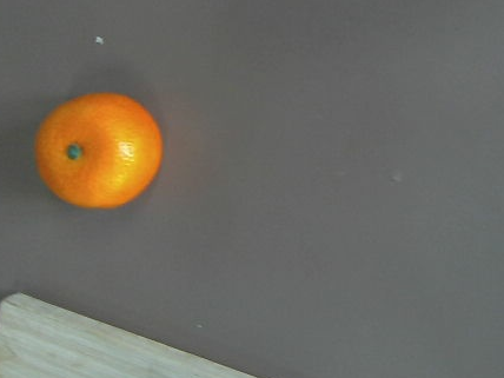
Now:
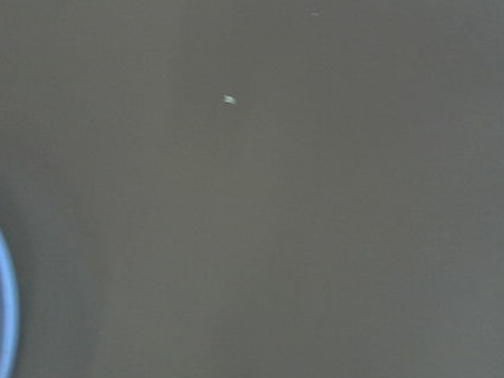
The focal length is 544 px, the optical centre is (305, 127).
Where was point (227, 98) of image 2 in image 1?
[98, 39]
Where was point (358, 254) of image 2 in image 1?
[188, 179]
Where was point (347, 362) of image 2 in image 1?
[172, 263]
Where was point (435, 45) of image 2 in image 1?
[268, 10]
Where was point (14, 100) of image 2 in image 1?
out of view
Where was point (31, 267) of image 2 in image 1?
out of view
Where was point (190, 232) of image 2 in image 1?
hidden
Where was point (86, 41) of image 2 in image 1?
out of view
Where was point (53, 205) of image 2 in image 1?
out of view
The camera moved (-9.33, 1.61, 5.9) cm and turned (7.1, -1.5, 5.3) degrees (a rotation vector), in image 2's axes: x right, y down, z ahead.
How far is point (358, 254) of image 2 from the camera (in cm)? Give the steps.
Same point in image 1: (188, 179)
Lens distortion: small
With the camera's turn undone = (188, 179) rotated by (-7.1, 1.5, -5.3) degrees = (209, 258)
Disparity in x = 209 − 358 = -149 px
Pixels from centre = 209 − 305 = -96 px
Depth = (focal length × move right − pixels from centre × move ahead) ÷ disparity = (544 × (-9.33) − (-96) × 5.9) ÷ (-149) = (-5075.52 − (-566.4)) ÷ (-149) = -4509.12 ÷ (-149) = 30.3 cm
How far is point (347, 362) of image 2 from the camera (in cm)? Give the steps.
Same point in image 1: (172, 263)
Lens distortion: small
With the camera's turn undone = (172, 263) rotated by (-7.1, 1.5, -5.3) degrees = (199, 348)
Disparity in x = 199 − 347 = -148 px
Pixels from centre = 199 − 305 = -106 px
Depth = (focal length × move right − pixels from centre × move ahead) ÷ disparity = (544 × (-9.33) − (-106) × 5.9) ÷ (-148) = (-5075.52 − (-625.4)) ÷ (-148) = -4450.12 ÷ (-148) = 30.1 cm
